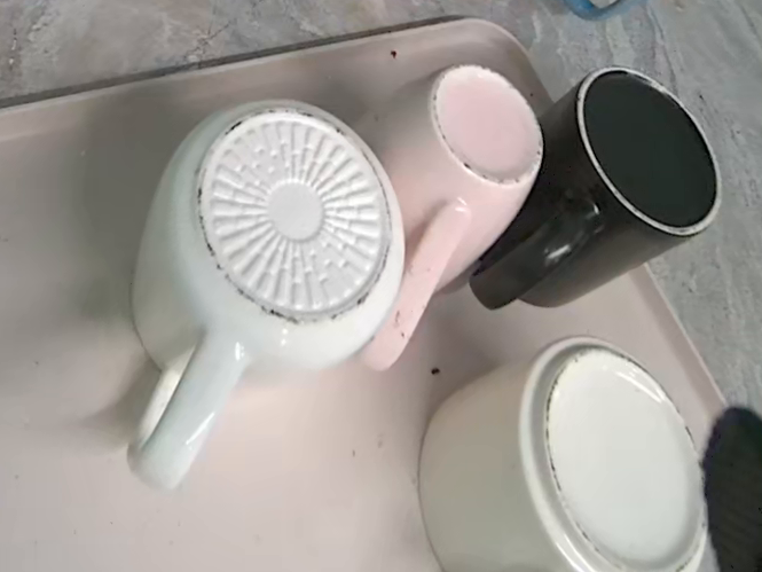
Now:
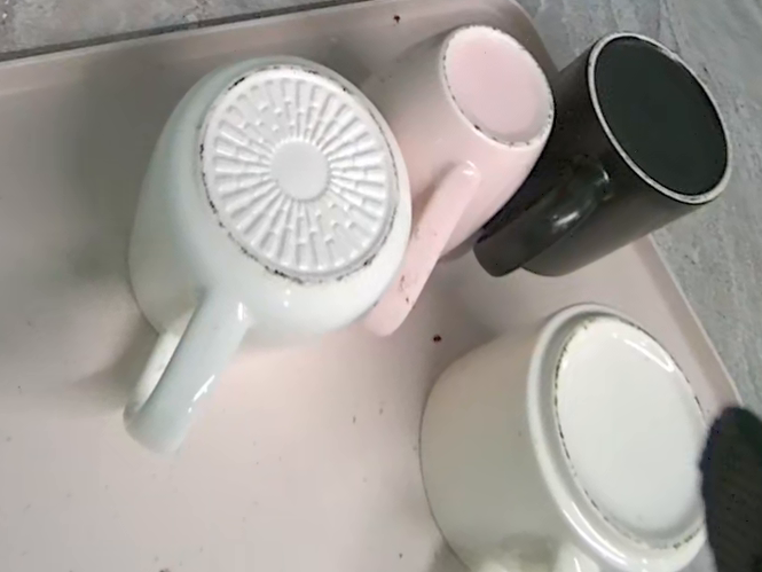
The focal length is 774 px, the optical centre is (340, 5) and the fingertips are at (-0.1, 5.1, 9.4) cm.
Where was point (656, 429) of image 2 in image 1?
[647, 461]
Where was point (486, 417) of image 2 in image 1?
[481, 450]
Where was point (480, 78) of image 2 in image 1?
[469, 117]
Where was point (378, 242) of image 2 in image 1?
[372, 280]
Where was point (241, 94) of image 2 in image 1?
[237, 138]
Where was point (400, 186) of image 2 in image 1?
[393, 224]
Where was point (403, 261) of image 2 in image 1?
[398, 298]
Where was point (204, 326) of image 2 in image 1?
[204, 364]
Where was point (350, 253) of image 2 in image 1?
[344, 292]
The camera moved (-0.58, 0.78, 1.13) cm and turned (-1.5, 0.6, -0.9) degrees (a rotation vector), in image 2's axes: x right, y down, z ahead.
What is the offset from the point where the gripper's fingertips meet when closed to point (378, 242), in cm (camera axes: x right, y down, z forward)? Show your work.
Same point in image 1: (372, 280)
Lens distortion: small
Without the rotation = (372, 280) rotated by (1.5, -0.6, 0.9) degrees = (360, 258)
Parallax in x = 360 - 378 = -18 px
Pixels from centre = 360 - 340 = 20 px
Depth = (focal length * move right - pixels from centre * move ahead) / parallax = (774 * (-0.58) - 20 * 1.13) / (-18) = (-448.92 - 22.6) / (-18) = -471.52 / (-18) = 26.2 cm
Right of the camera: about 1.3 cm
Down from the camera: about 7.5 cm
Offset = (right, down, depth) - fingertips = (1.3, 7.5, 26.2) - (-0.1, 5.1, 9.4) = (1.4, 2.4, 16.8) cm
Is that point where the fingertips would close? no
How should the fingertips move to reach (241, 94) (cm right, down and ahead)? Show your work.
Same point in image 1: (237, 138)
Lens distortion: small, but non-square pixels can throw off triangulation
Depth by eye: about 26.7 cm
Right of the camera: about -3.4 cm
Down from the camera: about 2.9 cm
Offset = (right, down, depth) - fingertips = (-3.4, 2.9, 26.7) - (-0.1, 5.1, 9.4) = (-3.3, -2.2, 17.3) cm
Is that point where the fingertips would close? no
